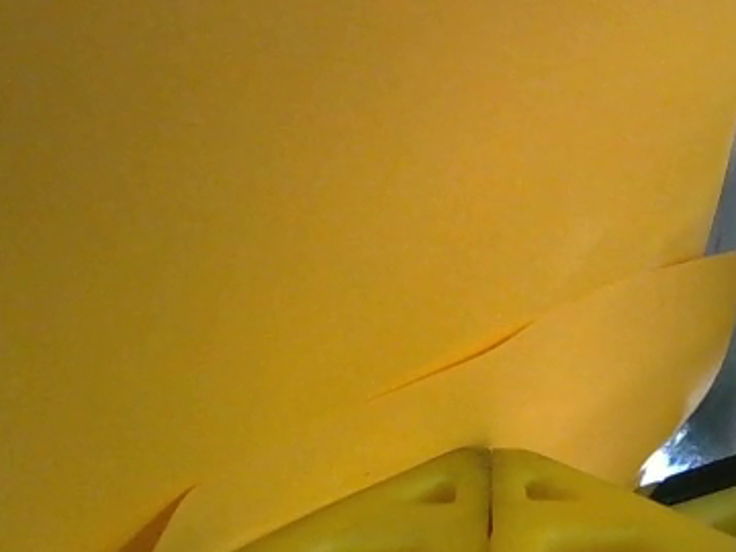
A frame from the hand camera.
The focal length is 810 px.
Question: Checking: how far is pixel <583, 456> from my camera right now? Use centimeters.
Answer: 11.2 cm, roughly.

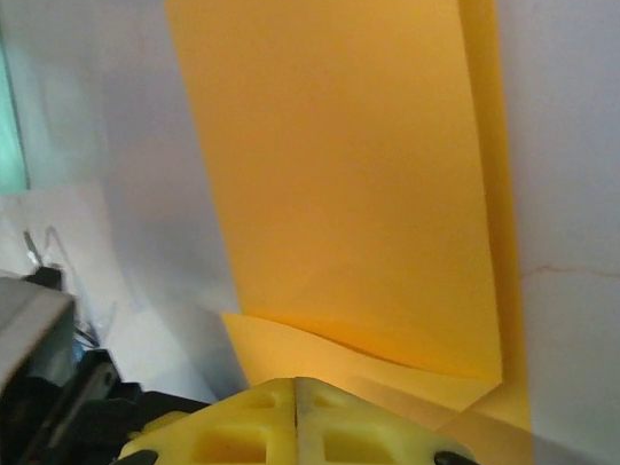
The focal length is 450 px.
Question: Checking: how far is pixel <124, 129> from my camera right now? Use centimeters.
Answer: 21.8 cm, roughly.

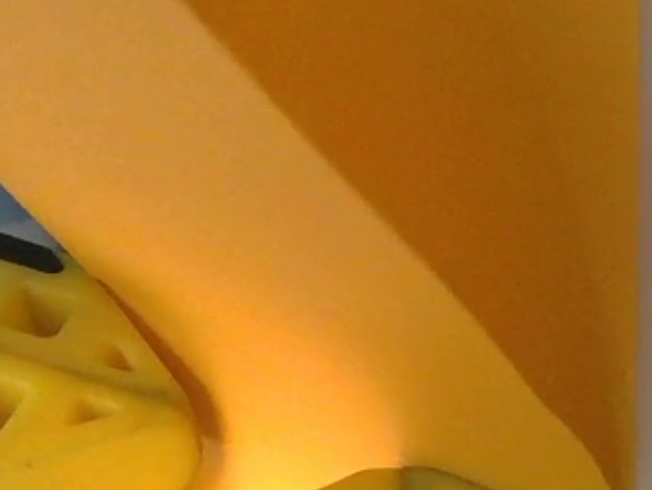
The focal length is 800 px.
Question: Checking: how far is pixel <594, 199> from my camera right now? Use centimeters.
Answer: 6.0 cm, roughly.

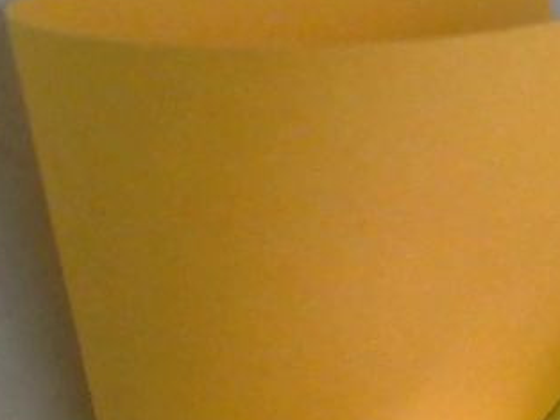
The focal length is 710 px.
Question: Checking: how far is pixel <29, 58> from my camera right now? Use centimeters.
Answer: 5.8 cm, roughly.

